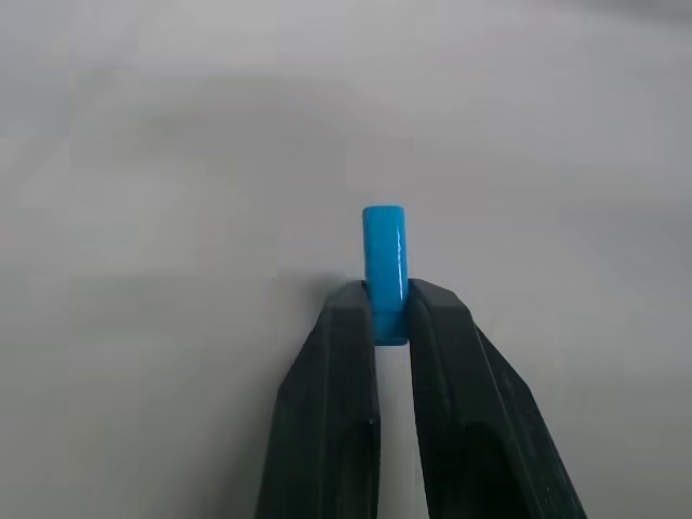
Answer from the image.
**Which one is closer to the lens, point (297, 276) or point (491, 356), in this image?**
point (491, 356)

**Which one is closer to the lens, point (509, 373) or point (492, 315), in this image?**
point (509, 373)

**Which one is closer to the lens, point (501, 357) or point (319, 276), in this image?**
point (501, 357)

